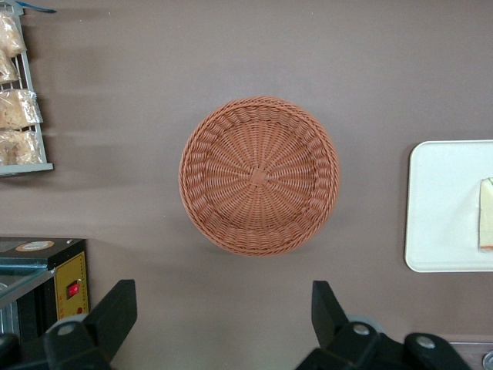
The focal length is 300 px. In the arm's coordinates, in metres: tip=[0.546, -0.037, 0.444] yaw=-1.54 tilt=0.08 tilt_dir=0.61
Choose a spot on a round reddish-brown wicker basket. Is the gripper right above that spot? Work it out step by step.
Round reddish-brown wicker basket: pixel (259, 176)
Where the gripper would land: (250, 192)
Gap right in the picture ~ 0.018 m
Gap up in the picture ~ 0.033 m
Picture right, in the arm's axes = (cos(yaw), sin(yaw)) = (cos(-1.54), sin(-1.54)) = (0.031, -1.000)
Picture up, in the arm's axes = (-sin(yaw), cos(yaw)) = (1.000, 0.031)
Move = gap right * picture right + gap up * picture up = 0.018 * (0.031, -1.000) + 0.033 * (1.000, 0.031) = (0.034, -0.017) m
Goal = tip + move = (0.546, -0.037) + (0.034, -0.017) = (0.580, -0.054) m
Distance to move = sqrt(0.034**2 + (-0.017)**2) = 0.038 m
Lined up (within 0.02 m)? 0.038 >= 0.02, so no
